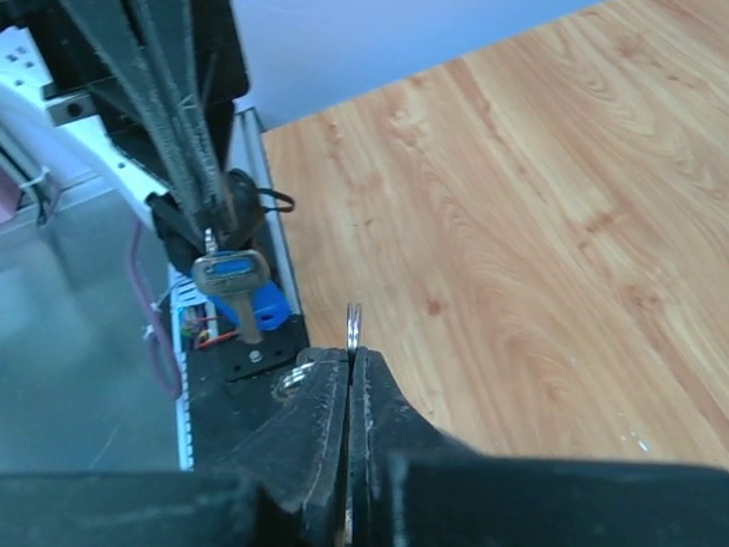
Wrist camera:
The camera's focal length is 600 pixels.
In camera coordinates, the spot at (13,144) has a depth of 73.7 cm.
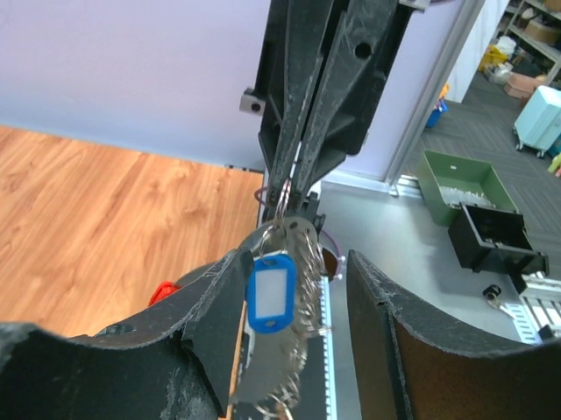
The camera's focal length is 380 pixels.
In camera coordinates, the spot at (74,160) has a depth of 74.8 cm.
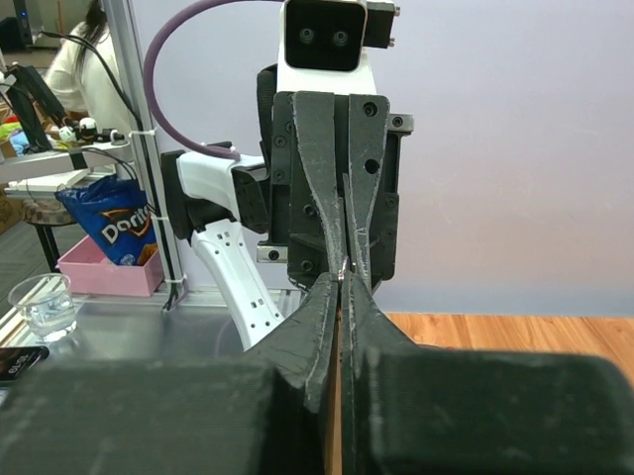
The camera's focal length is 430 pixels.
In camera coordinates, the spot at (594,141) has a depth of 67.5 cm.
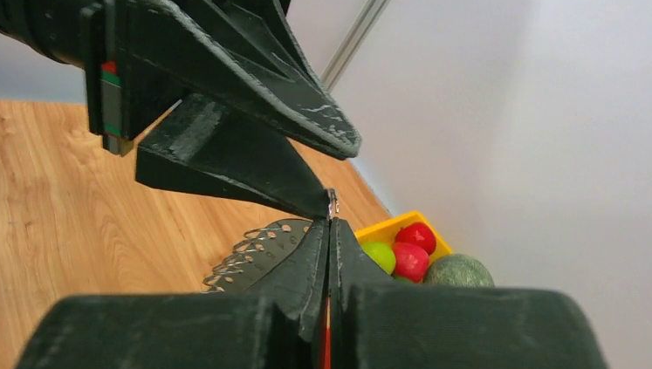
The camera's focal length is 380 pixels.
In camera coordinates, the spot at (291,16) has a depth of 73.5 cm.
